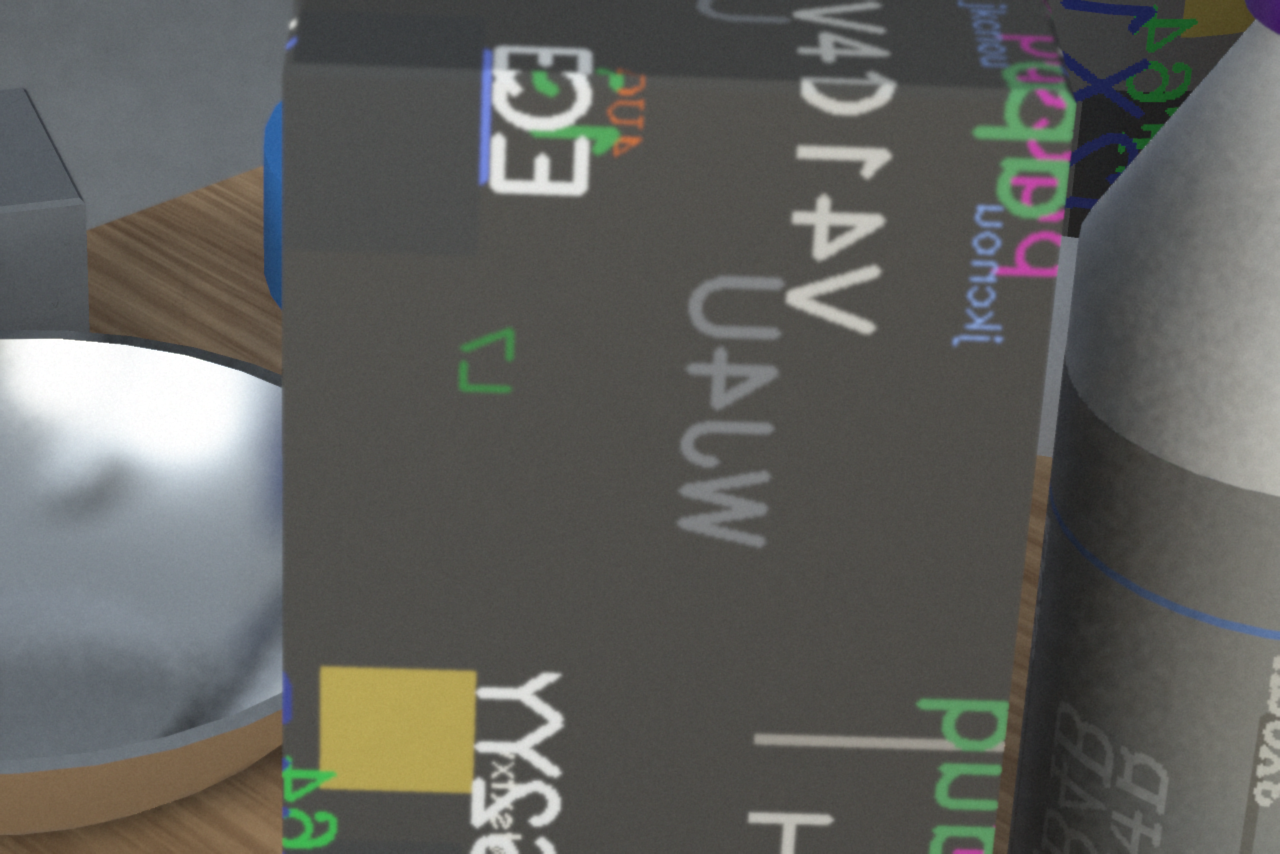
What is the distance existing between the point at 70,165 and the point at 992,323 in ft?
8.12

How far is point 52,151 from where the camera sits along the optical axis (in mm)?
605

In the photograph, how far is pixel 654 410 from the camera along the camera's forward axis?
1.123 ft

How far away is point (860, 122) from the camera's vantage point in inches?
12.94

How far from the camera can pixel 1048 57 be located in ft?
1.10

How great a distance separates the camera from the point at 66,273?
59.6cm

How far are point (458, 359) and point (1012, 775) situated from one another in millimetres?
222

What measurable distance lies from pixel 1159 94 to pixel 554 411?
0.27 meters

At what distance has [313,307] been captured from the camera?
1.105 ft

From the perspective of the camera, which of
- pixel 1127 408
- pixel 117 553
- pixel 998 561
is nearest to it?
pixel 998 561

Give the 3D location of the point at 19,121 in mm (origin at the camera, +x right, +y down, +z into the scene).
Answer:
(-100, -49, 614)

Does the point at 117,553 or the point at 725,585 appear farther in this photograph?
the point at 117,553

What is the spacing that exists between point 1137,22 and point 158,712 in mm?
182

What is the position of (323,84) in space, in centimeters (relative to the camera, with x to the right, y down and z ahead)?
(-2.7, -2.9, 32.6)

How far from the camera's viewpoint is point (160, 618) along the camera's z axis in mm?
561

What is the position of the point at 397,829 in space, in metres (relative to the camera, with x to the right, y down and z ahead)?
(-0.023, 0.038, 0.365)

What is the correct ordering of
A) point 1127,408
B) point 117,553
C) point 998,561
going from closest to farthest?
1. point 998,561
2. point 1127,408
3. point 117,553

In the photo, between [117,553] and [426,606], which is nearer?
[426,606]

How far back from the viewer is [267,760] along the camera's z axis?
0.54 m

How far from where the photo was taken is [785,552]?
350 mm

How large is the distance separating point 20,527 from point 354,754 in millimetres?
225

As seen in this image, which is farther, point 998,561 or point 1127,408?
point 1127,408

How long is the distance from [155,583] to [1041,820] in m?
0.15
